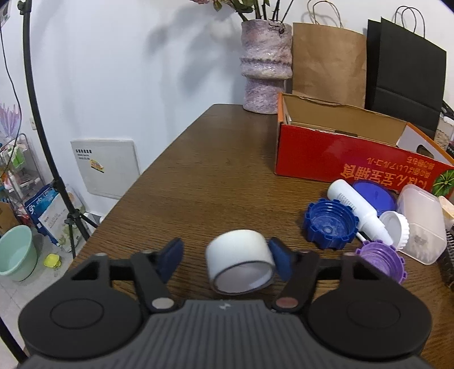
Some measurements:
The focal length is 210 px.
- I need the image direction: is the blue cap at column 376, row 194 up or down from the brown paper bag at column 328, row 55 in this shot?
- down
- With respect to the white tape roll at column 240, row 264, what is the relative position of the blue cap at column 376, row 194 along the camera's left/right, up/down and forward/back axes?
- 17.5 centimetres to the right, 3.8 centimetres up, 9.5 centimetres forward
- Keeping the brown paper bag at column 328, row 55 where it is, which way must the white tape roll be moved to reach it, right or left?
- right
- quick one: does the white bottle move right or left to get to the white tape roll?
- left
